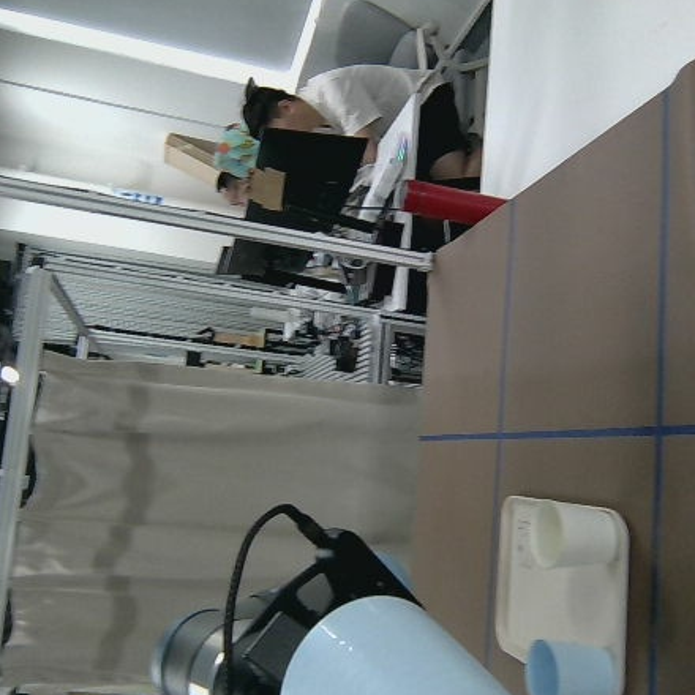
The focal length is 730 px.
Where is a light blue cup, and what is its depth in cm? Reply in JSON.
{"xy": [569, 675], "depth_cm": 76.8}
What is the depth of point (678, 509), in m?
0.75
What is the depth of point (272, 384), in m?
2.06
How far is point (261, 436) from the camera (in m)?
2.03
